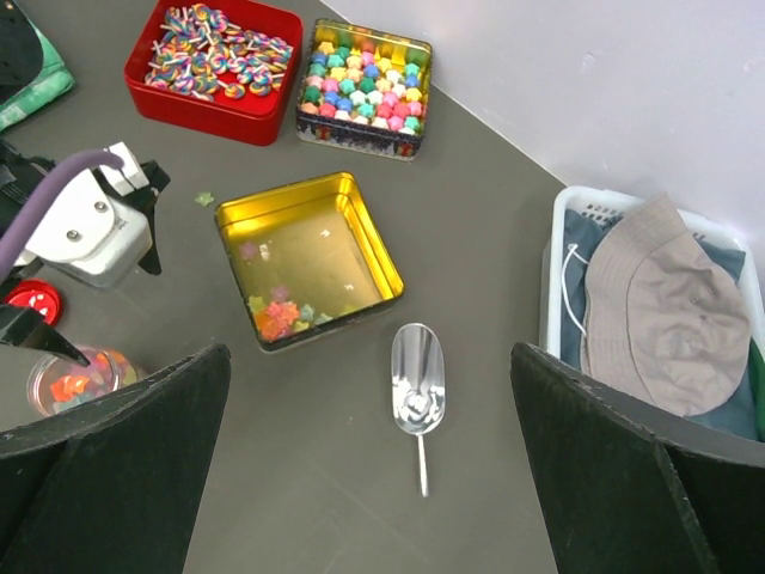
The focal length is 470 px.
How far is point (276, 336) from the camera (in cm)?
52.1
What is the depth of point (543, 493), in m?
0.12
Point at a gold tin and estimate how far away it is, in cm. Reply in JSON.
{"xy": [312, 263], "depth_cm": 56.9}
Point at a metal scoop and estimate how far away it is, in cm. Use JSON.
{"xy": [415, 355], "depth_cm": 50.3}
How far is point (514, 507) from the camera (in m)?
0.52
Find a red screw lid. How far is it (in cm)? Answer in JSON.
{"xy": [36, 293], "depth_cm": 49.3}
